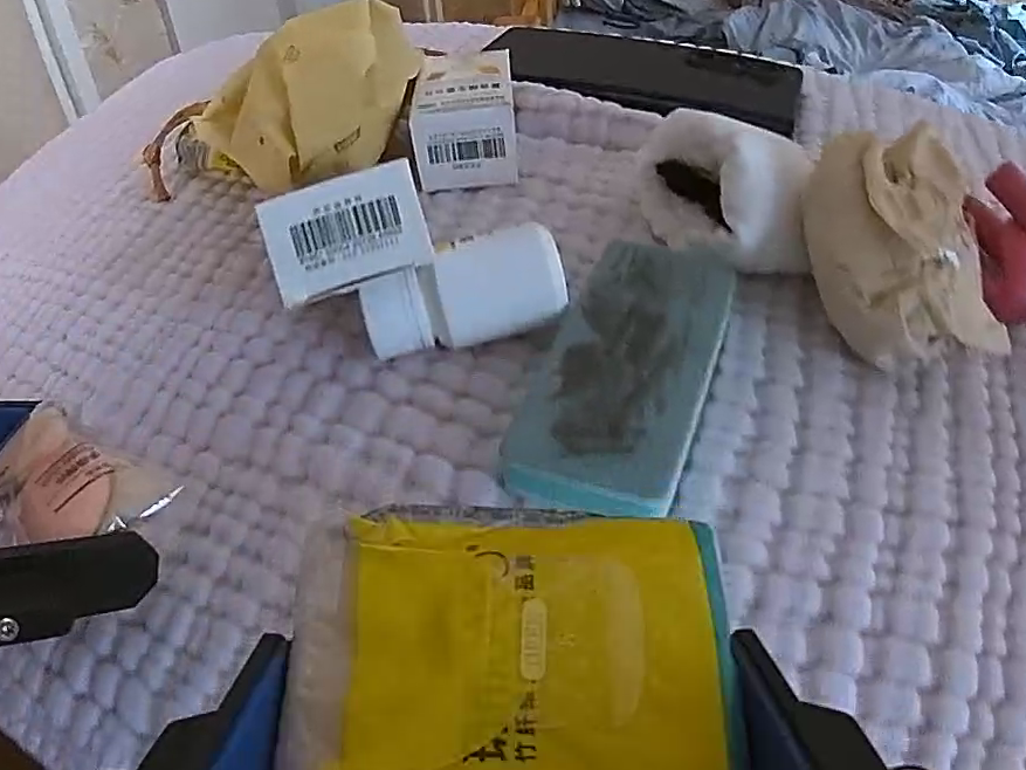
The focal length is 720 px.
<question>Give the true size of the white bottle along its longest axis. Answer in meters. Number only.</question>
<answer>0.055</answer>
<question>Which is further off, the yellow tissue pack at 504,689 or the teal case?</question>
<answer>teal case</answer>
